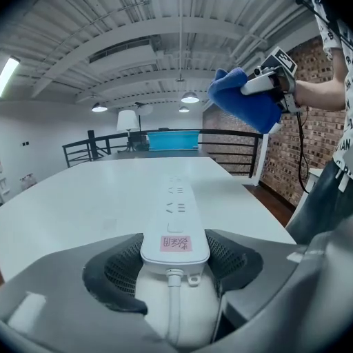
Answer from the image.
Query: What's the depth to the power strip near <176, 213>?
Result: It's roughly 0.110 metres from the lens.
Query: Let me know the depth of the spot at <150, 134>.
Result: The spot at <150, 134> sits about 0.760 metres away.
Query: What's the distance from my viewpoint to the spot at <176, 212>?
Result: About 0.113 metres.
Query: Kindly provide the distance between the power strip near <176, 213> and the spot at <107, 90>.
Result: Roughly 4.550 metres in a straight line.
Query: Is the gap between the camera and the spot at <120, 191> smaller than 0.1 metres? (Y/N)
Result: N
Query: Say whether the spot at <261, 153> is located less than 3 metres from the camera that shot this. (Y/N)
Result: Y
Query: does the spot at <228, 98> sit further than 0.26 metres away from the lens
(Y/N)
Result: N
